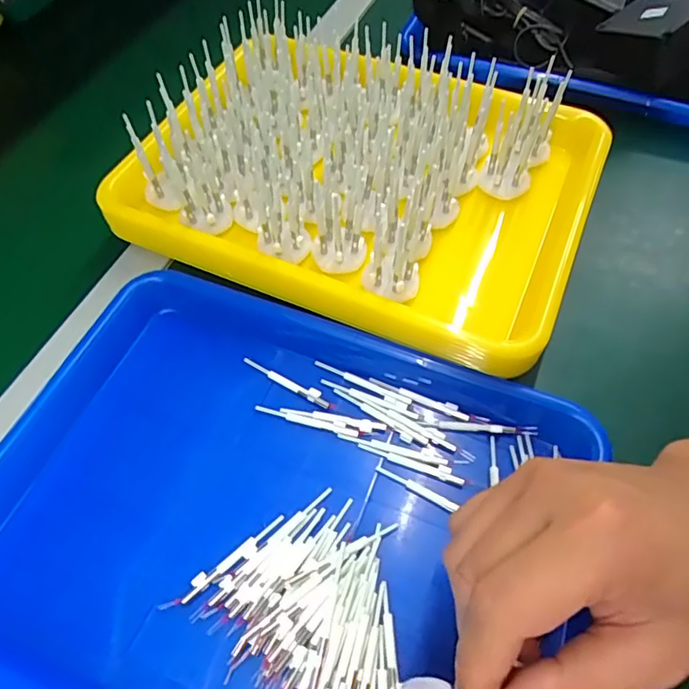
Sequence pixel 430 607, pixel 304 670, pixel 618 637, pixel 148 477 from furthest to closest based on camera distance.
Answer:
pixel 148 477 > pixel 430 607 > pixel 304 670 > pixel 618 637

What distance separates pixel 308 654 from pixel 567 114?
0.423m

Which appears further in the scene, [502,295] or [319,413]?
[502,295]

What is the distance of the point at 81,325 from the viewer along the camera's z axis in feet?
1.368

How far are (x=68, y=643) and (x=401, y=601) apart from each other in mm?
172

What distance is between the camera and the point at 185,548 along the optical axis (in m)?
0.309

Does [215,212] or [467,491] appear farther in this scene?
[215,212]

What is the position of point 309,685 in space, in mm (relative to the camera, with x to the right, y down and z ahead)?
(-17, 164, 263)

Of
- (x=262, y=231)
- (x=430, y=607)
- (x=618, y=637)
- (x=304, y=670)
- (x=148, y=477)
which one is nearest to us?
(x=618, y=637)

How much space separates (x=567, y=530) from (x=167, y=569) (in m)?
0.216

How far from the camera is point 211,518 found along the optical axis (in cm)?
31.8

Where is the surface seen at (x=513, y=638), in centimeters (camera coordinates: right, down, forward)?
(5.8, 10.0, 18.6)

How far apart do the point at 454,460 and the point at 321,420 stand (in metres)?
0.086

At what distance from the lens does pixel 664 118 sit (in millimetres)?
482

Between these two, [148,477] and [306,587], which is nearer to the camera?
[306,587]

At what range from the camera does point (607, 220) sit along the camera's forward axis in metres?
0.452

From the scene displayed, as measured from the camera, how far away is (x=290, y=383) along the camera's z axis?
1.190 ft

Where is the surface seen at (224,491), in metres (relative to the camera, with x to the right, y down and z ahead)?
(-0.072, 0.088, 0.327)

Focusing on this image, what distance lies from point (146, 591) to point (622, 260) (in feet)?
1.358

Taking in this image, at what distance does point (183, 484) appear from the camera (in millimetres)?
329

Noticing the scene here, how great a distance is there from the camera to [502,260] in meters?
0.403

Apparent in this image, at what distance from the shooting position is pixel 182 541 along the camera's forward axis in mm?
311

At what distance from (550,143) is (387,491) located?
31.2 centimetres
